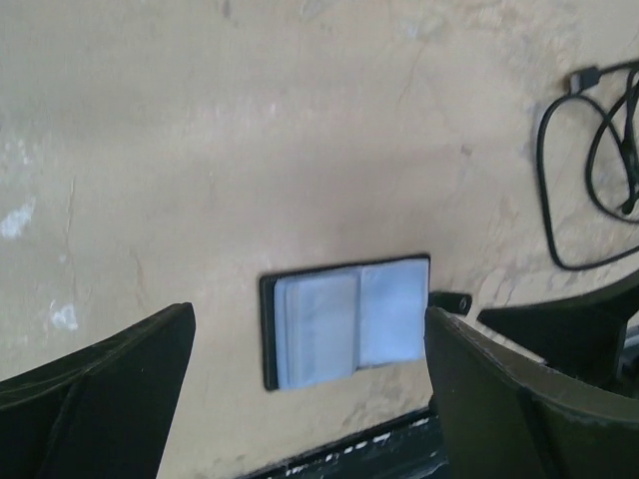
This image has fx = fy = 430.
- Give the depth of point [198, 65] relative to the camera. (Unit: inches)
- I'd say 11.3 in.
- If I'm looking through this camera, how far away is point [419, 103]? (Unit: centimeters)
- It's 35.4 cm away.
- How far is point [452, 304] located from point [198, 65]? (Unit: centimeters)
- It's about 30.1 cm.
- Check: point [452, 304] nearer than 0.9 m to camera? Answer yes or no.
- yes
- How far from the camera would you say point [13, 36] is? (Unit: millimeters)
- Its depth is about 248 mm.
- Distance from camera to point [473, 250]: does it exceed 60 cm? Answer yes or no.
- no
